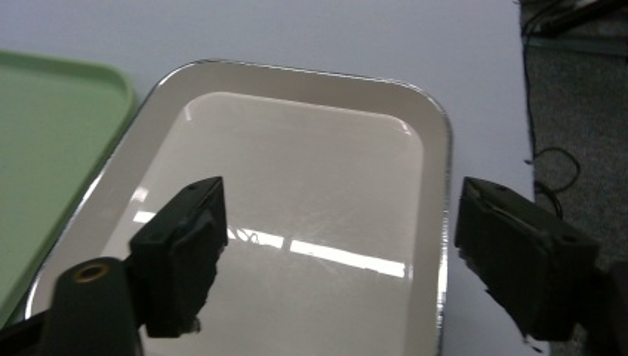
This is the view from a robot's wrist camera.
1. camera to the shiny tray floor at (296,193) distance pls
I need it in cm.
I'd say 15.6 cm.
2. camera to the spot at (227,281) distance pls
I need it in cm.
I'd say 13.7 cm.
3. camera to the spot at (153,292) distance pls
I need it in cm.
I'd say 6.4 cm.
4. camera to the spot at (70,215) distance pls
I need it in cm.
I'd say 14.7 cm.
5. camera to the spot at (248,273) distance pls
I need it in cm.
I'd say 13.9 cm.
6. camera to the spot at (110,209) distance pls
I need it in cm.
I'd say 14.7 cm.
